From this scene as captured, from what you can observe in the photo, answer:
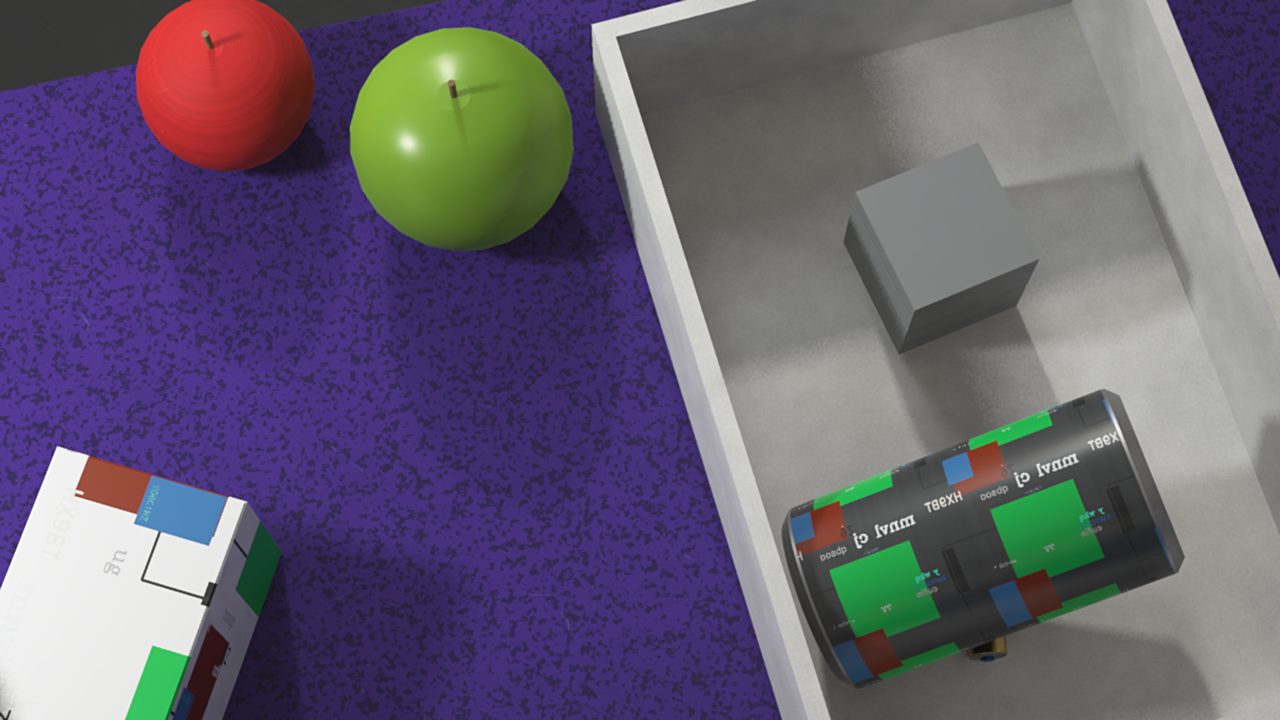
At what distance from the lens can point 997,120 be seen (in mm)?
831

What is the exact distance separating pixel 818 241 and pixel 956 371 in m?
0.072

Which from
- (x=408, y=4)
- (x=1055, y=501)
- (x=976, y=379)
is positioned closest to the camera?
(x=1055, y=501)

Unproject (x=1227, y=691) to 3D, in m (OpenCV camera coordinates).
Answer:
(0.208, 0.118, 0.761)

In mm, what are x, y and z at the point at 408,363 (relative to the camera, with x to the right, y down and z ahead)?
(-87, 1, 803)

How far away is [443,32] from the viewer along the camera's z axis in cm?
77.5

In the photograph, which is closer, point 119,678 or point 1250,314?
point 119,678

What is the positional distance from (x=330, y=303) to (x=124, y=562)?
0.147m

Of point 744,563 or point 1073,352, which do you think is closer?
point 744,563

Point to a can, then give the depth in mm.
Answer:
(979, 540), 696 mm

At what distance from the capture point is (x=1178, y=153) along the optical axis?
77.6cm

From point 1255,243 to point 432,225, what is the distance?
28.8 centimetres

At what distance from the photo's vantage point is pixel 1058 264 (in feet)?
2.664

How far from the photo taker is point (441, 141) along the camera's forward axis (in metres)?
0.751

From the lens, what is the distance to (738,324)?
0.804 meters

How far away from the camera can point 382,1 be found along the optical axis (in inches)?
72.63

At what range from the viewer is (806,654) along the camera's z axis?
2.272 ft

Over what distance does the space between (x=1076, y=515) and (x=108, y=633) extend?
31.5 cm
